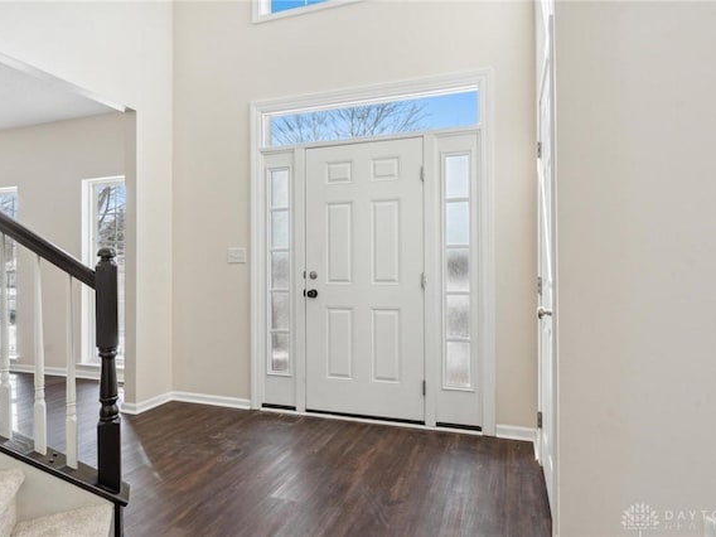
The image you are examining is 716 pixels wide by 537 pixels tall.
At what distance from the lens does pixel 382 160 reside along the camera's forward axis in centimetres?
323

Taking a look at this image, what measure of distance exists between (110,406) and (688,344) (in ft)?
7.04

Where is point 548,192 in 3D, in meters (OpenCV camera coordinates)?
(0.89, -0.36, 2.01)

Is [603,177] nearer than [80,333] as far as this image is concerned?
Yes

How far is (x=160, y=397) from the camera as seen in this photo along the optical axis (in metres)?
3.68

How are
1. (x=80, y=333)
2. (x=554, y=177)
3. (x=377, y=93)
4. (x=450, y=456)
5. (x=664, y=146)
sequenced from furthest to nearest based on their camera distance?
(x=80, y=333)
(x=377, y=93)
(x=450, y=456)
(x=554, y=177)
(x=664, y=146)

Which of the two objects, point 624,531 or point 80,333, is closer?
point 624,531

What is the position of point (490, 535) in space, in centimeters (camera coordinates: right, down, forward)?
(56, 112, 181)

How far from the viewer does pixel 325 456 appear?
2602 mm

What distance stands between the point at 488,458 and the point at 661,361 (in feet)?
5.02

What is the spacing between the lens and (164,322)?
12.3ft

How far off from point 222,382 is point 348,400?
1133 mm

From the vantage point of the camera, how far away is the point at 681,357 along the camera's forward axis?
1303mm

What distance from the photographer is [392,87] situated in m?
3.22

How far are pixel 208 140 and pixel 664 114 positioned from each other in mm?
3352

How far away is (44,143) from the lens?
4910 millimetres

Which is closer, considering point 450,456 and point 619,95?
point 619,95

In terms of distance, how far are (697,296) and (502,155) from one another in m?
1.87

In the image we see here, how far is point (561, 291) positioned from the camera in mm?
1464

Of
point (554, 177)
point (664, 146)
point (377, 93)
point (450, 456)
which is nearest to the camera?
point (664, 146)

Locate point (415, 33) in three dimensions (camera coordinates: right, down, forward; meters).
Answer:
(0.42, -1.73, 3.17)

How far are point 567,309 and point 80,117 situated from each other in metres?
5.35

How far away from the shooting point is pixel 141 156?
11.5 feet
